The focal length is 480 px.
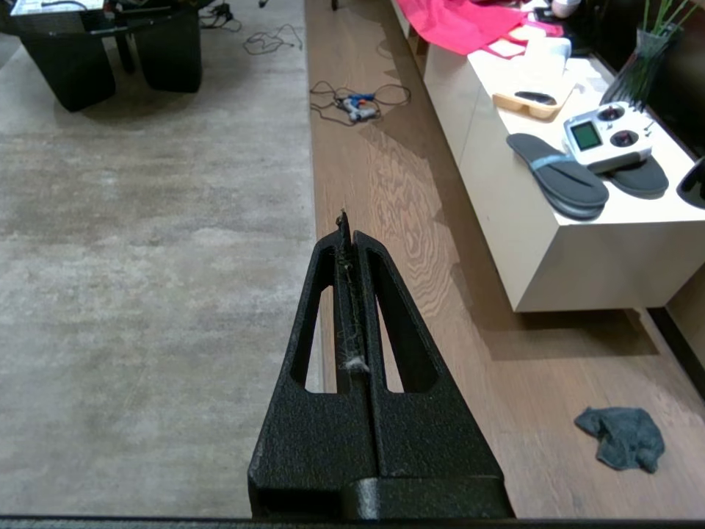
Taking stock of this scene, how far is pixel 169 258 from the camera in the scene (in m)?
1.362

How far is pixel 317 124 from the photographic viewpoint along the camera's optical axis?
1881mm

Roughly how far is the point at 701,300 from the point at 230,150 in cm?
147.1

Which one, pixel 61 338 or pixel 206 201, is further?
pixel 206 201

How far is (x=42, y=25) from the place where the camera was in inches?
57.73

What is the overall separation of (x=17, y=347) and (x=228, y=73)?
1471mm

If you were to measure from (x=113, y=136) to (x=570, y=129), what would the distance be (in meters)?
1.551

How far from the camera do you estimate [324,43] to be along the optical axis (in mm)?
2348

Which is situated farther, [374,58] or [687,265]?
[374,58]

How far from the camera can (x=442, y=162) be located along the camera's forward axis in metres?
1.759

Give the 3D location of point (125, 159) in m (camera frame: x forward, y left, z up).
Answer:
(1.655, 0.825, 0.380)

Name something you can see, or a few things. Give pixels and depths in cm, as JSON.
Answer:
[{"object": "floor", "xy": [395, 183], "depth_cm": 166.7}, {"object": "cloth", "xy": [623, 436], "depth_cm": 105.7}]

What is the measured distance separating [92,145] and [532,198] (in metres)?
1.536

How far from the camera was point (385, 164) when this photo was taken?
1734 mm

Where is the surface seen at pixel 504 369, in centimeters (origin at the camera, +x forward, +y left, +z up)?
(120.3, -36.9, -26.1)

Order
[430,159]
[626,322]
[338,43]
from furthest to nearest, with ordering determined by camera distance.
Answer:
[338,43]
[430,159]
[626,322]

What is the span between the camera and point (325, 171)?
5.516 ft

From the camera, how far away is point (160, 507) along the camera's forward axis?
913 millimetres
